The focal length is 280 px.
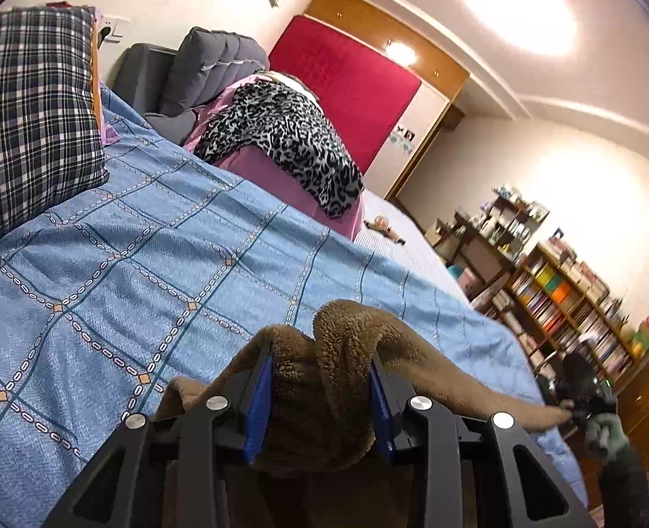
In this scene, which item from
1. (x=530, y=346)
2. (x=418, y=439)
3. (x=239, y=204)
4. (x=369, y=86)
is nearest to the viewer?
(x=418, y=439)

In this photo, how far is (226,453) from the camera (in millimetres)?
55

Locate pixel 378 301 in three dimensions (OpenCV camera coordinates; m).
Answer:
(0.128, 0.087, 0.648)

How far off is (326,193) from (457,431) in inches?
41.36

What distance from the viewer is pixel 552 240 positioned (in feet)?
6.854

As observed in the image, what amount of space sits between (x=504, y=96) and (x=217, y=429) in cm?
490.5

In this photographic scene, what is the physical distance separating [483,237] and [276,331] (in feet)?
11.073

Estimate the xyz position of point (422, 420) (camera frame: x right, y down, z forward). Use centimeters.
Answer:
(2.7, 4.2, 6.3)

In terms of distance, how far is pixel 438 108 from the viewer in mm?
3326

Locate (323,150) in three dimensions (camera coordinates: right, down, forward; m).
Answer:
(-0.003, -0.443, 1.031)

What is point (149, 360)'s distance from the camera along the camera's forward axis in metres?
0.243

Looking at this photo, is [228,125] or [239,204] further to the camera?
[228,125]

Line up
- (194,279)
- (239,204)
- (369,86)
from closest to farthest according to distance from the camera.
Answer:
(194,279) → (239,204) → (369,86)

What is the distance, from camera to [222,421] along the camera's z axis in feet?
0.210

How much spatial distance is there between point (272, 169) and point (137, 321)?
81.9 cm

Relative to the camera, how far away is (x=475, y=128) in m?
4.300

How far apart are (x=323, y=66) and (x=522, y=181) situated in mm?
2940

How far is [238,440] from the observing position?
5.8cm

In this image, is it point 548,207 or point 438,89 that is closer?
point 548,207

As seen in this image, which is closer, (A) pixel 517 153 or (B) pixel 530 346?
(B) pixel 530 346

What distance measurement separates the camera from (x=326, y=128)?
123.8 cm

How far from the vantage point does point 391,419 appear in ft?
0.216

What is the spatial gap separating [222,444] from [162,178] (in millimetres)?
600
